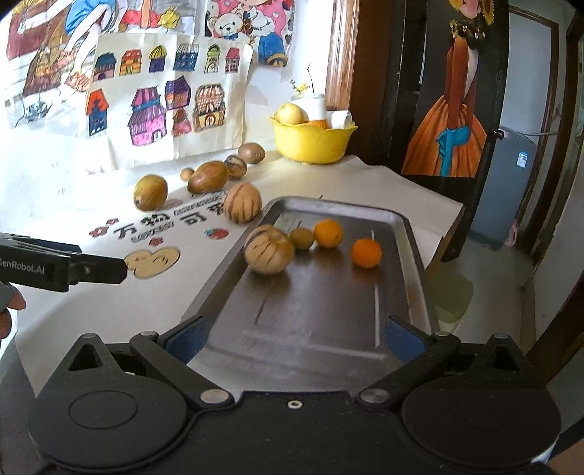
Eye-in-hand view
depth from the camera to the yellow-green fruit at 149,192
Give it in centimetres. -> Approximately 34.0 centimetres.
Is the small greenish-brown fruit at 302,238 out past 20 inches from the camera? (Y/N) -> N.
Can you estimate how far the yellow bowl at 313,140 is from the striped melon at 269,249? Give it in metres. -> Approximately 0.383 metres.
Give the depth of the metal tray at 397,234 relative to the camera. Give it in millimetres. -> Approximately 354 millimetres.
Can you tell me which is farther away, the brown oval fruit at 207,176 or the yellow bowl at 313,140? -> The yellow bowl.
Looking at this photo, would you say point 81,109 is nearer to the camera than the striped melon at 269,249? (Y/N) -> N.
